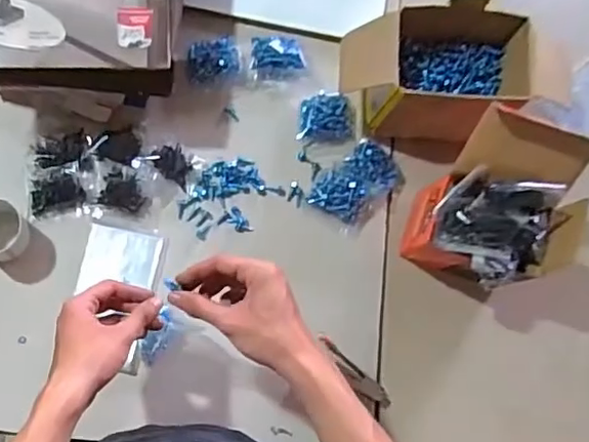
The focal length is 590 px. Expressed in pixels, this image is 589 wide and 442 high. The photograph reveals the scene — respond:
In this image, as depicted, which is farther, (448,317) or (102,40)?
(448,317)

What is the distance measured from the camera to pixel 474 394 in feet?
2.362

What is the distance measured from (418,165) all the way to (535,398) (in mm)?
303

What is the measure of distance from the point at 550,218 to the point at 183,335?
0.409 meters

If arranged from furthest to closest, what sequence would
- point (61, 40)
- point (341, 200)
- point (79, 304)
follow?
point (341, 200)
point (61, 40)
point (79, 304)

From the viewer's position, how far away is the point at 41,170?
646 mm

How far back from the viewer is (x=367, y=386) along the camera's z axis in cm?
68.0

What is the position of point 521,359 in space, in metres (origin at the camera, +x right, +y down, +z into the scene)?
(0.257, 0.164, 0.743)

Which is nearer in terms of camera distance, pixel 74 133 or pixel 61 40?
pixel 61 40

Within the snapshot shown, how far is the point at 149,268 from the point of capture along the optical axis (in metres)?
0.656

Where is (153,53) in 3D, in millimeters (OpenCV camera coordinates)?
(-146, -169, 605)

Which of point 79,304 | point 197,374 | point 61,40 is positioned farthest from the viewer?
point 197,374

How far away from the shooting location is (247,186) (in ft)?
2.322

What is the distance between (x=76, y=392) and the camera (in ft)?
1.418

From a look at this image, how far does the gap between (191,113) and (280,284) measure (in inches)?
12.01

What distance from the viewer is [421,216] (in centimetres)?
71.8

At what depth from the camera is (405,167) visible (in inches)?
30.09

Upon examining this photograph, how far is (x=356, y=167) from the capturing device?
72.5 centimetres

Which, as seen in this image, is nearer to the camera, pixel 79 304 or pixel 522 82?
pixel 79 304

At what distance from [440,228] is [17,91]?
0.494 m

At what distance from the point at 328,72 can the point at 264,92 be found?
0.078 meters

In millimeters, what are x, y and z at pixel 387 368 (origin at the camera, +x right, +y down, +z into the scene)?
(102, 171, 700)

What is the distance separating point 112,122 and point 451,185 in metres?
0.379
